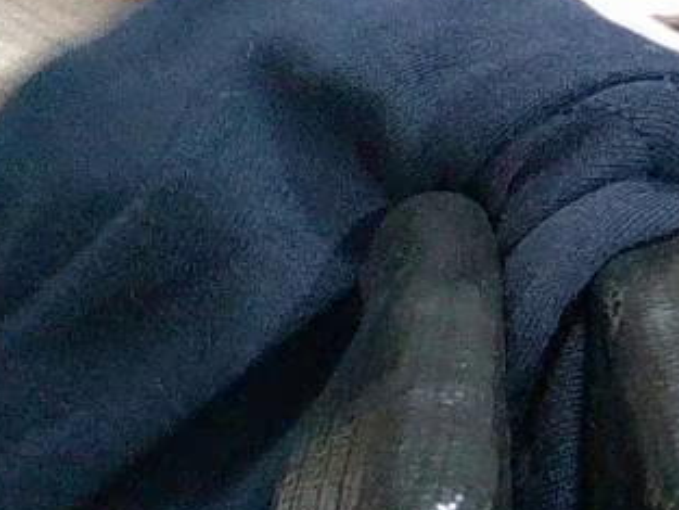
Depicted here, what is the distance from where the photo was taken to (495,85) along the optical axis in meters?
0.09

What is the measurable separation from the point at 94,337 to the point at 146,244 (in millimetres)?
13

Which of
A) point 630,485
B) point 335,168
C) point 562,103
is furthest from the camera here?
point 335,168

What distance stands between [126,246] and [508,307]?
0.164 ft

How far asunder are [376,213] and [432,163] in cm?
1.1

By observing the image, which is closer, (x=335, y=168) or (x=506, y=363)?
(x=506, y=363)

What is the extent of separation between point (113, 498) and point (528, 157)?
6.4 centimetres

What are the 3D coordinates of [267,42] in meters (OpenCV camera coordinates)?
(-0.009, -0.026, 0.110)

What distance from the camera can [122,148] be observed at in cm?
11.7

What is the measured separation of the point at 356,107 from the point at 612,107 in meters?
0.03

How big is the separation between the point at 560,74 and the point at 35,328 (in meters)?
0.07

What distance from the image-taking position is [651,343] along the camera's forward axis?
65 millimetres

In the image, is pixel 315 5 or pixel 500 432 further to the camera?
pixel 315 5

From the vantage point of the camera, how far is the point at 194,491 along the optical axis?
107mm

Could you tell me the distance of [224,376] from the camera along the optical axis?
0.344 feet

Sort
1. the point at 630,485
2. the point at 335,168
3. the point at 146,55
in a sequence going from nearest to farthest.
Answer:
the point at 630,485, the point at 335,168, the point at 146,55

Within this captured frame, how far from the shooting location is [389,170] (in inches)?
3.98

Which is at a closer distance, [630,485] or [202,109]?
[630,485]

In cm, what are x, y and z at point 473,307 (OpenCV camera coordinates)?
(1.1, 0.4, 7.0)

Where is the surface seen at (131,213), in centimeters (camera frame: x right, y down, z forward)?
(-2.4, -0.5, 10.7)

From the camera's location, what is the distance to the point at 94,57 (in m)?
0.14

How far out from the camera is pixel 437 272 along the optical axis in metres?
0.07

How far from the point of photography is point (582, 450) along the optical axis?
0.07m
